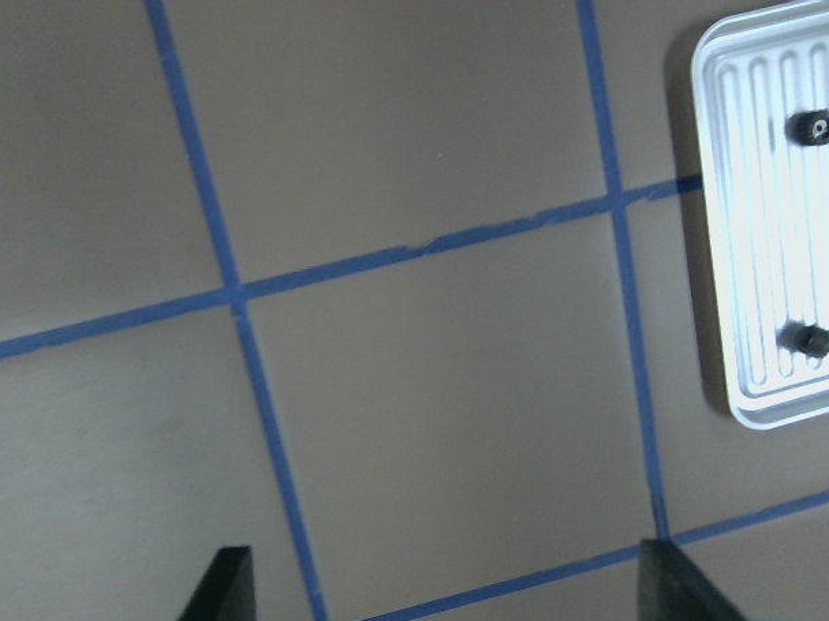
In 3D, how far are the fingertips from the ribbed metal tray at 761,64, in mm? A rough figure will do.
about 370 mm

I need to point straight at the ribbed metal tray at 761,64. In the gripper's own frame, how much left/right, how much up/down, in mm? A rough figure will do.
207 mm to the right, 190 mm up

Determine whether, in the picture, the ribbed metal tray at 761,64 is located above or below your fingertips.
above

